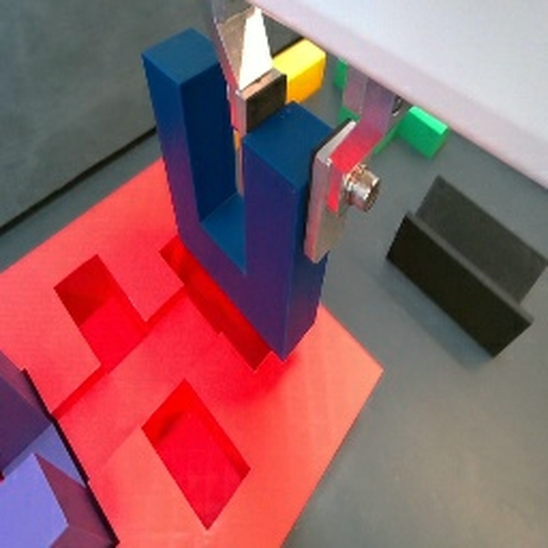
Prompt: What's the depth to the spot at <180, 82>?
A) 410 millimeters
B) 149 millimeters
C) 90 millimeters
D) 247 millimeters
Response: B)

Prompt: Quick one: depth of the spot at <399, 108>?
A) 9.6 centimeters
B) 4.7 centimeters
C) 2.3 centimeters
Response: A)

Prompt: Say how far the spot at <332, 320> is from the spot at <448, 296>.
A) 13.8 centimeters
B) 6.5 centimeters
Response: A)

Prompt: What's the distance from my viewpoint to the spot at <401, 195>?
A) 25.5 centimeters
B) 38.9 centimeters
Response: B)

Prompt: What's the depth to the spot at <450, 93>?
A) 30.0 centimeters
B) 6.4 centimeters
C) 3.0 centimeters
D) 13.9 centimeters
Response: B)

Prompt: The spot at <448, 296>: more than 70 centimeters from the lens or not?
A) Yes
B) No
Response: B)

